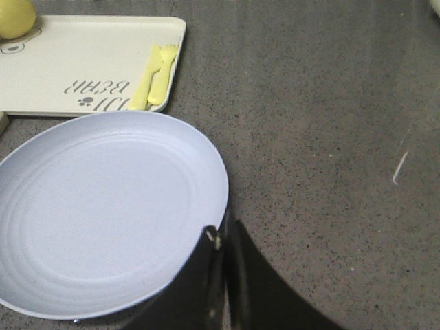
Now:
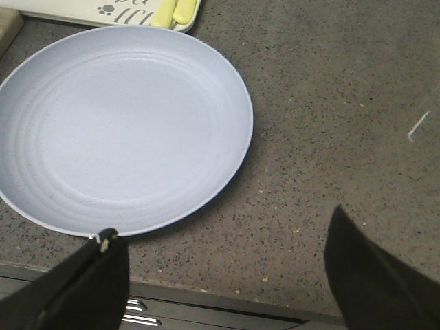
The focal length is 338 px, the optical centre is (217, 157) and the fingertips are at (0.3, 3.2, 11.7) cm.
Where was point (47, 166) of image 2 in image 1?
[30, 252]
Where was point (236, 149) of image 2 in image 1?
[215, 212]
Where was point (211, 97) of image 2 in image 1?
[188, 166]
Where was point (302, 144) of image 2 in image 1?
[280, 198]
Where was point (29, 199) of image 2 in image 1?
[12, 289]
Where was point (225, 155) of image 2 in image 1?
[206, 218]
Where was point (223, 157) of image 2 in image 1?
[204, 220]
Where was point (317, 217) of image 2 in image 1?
[304, 269]
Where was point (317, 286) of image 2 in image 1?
out of view
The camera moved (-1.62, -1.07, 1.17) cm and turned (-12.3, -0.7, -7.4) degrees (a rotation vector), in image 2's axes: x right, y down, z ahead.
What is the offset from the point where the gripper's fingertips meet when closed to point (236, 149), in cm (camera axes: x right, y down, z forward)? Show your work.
Match in image 1: (215, 212)
Lens distortion: small
Without the rotation = (215, 212) rotated by (12.3, 0.7, 7.4) degrees = (217, 139)
Parallax in x = 217 - 236 = -19 px
Pixels from centre = 217 - 217 = 0 px
Depth = (focal length × move right - pixels from centre × move ahead) / parallax = (338 × (-1.62) - 0 × 1.17) / (-19) = (-547.56 - 0) / (-19) = -547.56 / (-19) = 28.8 cm
Right of the camera = (x - centre x) × depth / focal length = (236 - 217) × 28.8 / 338 = 1.6 cm
Down from the camera = (y - centre y) × depth / focal length = (149 - 157) × 28.8 / 338 = -0.7 cm
From the fingertips = (right, down, depth) - fingertips = (1.6, -0.7, 28.8) - (0.3, 3.2, 11.7) = (1.3, -3.9, 17.1) cm
Between the fingers? no
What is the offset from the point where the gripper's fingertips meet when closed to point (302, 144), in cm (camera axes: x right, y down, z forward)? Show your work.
Match in image 1: (280, 198)
Lens distortion: small
Without the rotation = (280, 198) rotated by (12.3, 0.7, 7.4) degrees = (283, 133)
Parallax in x = 283 - 302 = -19 px
Pixels from centre = 283 - 217 = 66 px
Depth = (focal length × move right - pixels from centre × move ahead) / parallax = (338 × (-1.62) - 66 × 1.17) / (-19) = (-547.56 - 77.22) / (-19) = -624.78 / (-19) = 32.9 cm
Right of the camera = (x - centre x) × depth / focal length = (302 - 217) × 32.9 / 338 = 8.3 cm
Down from the camera = (y - centre y) × depth / focal length = (144 - 157) × 32.9 / 338 = -1.3 cm
From the fingertips = (right, down, depth) - fingertips = (8.3, -1.3, 32.9) - (0.3, 3.2, 11.7) = (8.0, -4.5, 21.2) cm
Between the fingers? no
